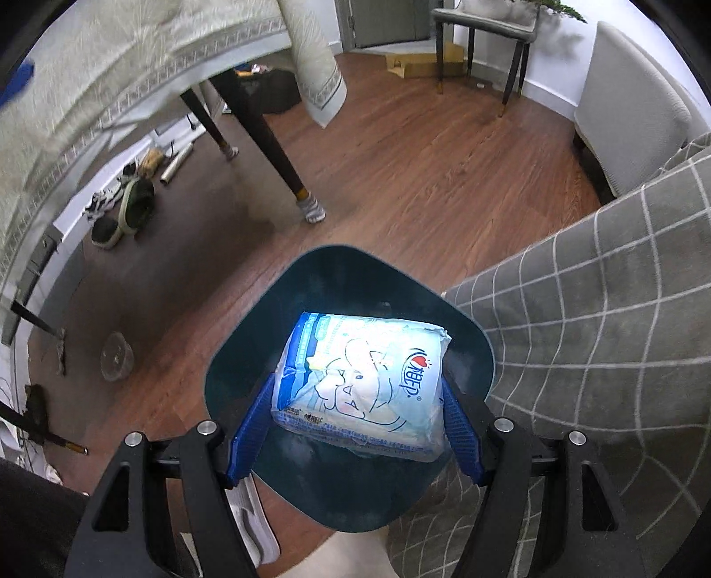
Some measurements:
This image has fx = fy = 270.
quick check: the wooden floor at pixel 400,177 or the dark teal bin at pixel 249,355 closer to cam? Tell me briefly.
Pretty sure it's the dark teal bin.
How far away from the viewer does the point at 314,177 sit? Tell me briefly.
Roughly 72.9 centimetres from the viewpoint.
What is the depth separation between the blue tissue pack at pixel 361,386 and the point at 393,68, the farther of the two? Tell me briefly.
It's 96.4 centimetres deeper.
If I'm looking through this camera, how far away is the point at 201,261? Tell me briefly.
About 64.9 centimetres.
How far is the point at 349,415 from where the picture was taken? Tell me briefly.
9.5 centimetres or so.
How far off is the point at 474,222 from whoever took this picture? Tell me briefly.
About 60.7 centimetres from the camera.
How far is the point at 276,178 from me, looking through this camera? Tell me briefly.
Estimated at 74.9 centimetres.
